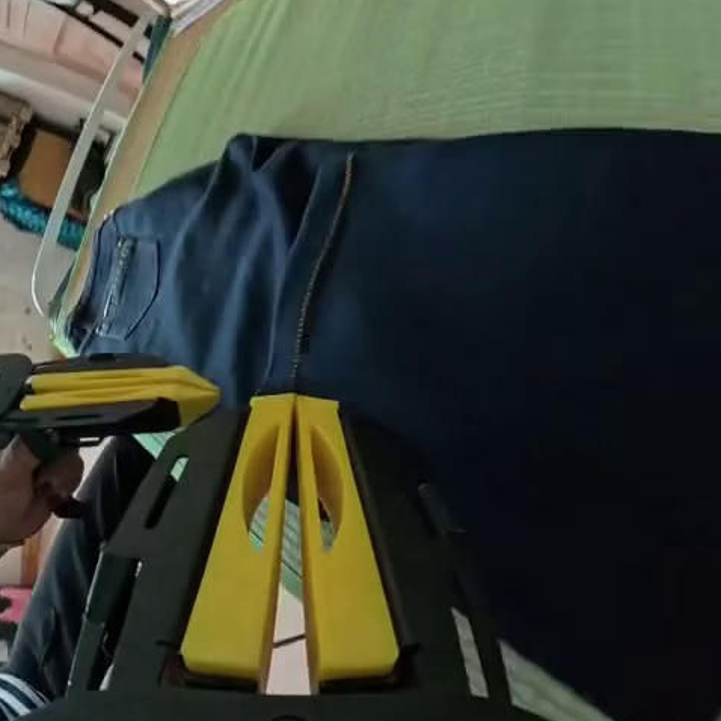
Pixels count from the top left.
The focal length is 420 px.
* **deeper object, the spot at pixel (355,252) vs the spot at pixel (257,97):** the spot at pixel (257,97)
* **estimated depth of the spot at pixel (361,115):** 315 millimetres
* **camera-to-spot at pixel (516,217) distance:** 200 millimetres
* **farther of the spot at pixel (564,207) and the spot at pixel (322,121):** the spot at pixel (322,121)
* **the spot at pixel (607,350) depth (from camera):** 164 millimetres
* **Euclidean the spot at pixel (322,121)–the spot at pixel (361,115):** 50 millimetres
